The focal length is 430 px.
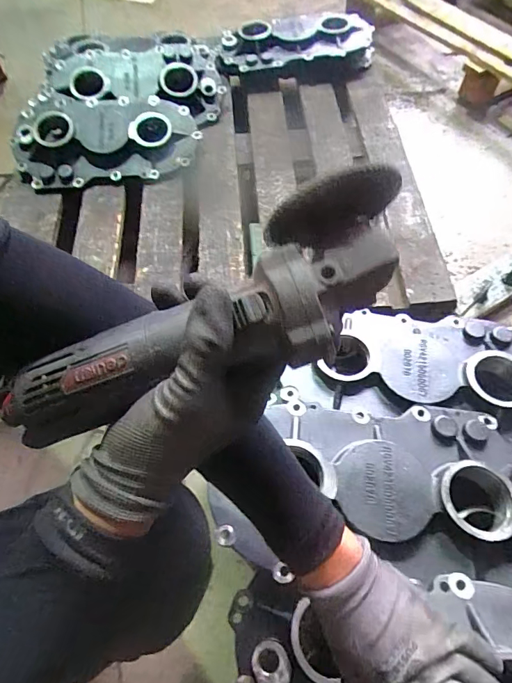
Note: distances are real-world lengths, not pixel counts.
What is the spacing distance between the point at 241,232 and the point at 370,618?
695mm

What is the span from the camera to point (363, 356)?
637mm

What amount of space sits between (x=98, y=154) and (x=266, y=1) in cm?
111.2

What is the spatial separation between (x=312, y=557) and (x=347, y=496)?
0.14 meters

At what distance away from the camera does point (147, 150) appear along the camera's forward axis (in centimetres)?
92.8

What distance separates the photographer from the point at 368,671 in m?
0.35

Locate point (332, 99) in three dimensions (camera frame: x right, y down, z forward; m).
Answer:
(0.196, -0.624, 1.109)

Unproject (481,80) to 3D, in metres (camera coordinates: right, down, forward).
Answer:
(0.657, -0.762, 1.257)

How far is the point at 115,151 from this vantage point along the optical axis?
90.4cm

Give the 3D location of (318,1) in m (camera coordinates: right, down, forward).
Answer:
(0.236, -1.275, 1.613)

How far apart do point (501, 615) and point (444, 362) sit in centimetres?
31.5

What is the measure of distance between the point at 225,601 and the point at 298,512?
1.323ft

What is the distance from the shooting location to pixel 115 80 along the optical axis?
95.9cm

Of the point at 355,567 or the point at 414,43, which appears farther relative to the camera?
the point at 414,43

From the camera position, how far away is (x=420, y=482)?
502mm

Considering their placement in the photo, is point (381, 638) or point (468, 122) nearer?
point (381, 638)

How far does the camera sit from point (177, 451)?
26.8cm

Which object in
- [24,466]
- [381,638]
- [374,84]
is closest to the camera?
[381,638]

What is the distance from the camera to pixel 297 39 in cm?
108.2

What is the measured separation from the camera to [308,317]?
247mm

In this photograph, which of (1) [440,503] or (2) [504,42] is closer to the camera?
(1) [440,503]

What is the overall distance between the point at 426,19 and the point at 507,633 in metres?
1.56

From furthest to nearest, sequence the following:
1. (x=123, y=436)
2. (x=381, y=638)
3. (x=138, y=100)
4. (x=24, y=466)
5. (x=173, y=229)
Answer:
(x=138, y=100)
(x=173, y=229)
(x=24, y=466)
(x=381, y=638)
(x=123, y=436)
